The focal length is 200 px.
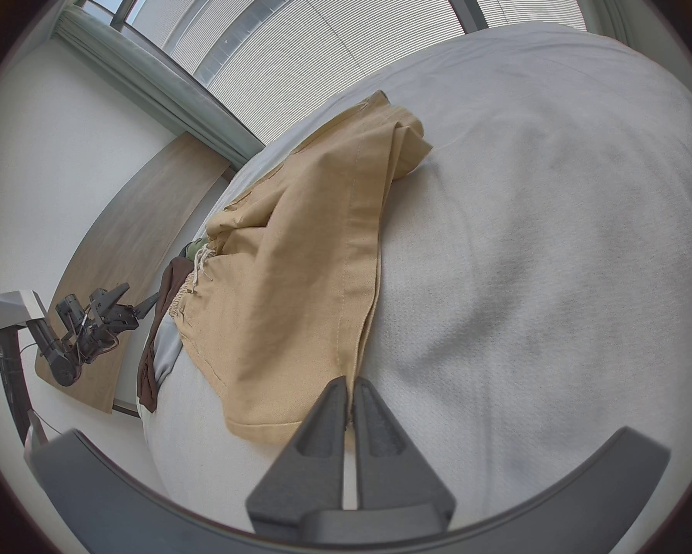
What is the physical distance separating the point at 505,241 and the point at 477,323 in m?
0.04

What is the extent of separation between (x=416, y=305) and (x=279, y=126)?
138.4 centimetres

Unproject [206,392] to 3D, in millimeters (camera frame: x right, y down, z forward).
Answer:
(-164, 136, 186)

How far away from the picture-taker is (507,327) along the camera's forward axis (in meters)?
0.07

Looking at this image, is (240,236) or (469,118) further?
(240,236)

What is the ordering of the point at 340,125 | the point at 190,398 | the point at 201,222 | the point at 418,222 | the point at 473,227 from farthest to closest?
the point at 201,222, the point at 340,125, the point at 190,398, the point at 418,222, the point at 473,227

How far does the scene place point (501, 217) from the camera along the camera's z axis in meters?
0.09

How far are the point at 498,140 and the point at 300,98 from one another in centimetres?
124.6

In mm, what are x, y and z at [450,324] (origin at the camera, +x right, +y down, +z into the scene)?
(49, 22, 85)

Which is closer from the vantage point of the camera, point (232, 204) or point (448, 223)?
point (448, 223)

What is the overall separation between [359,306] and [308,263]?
1.44 inches

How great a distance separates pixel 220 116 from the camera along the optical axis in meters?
0.84

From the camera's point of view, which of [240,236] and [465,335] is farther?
[240,236]

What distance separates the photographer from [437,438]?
0.07 metres

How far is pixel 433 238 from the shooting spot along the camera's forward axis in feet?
0.36

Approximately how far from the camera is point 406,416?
3.03 inches

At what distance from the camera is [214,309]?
0.27 m

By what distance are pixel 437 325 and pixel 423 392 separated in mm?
31

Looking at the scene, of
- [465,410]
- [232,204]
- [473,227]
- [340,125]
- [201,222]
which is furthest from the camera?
[201,222]

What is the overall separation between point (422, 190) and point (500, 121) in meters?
0.10

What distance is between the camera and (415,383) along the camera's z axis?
0.270 ft

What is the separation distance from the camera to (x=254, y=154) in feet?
3.54

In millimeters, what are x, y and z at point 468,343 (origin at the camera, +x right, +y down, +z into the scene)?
(53, 29, 77)
